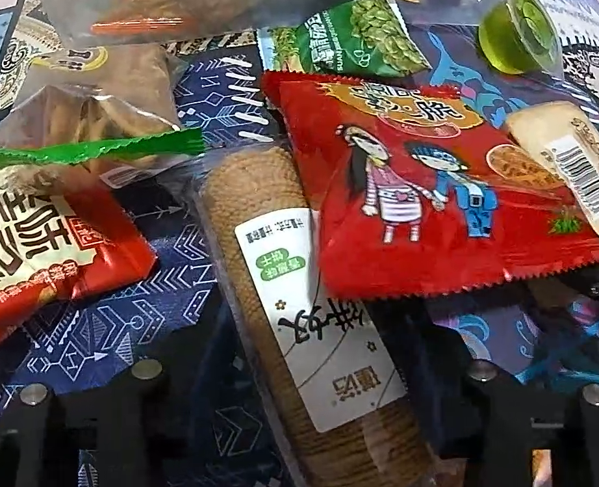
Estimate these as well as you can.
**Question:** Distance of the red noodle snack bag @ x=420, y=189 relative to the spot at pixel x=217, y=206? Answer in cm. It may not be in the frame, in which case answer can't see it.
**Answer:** approximately 5.8 cm

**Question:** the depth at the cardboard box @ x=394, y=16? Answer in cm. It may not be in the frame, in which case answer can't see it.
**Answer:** can't see it

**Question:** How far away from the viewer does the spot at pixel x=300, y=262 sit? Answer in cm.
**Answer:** approximately 10.1 cm

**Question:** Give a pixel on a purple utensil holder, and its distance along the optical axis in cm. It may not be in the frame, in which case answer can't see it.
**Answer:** can't see it

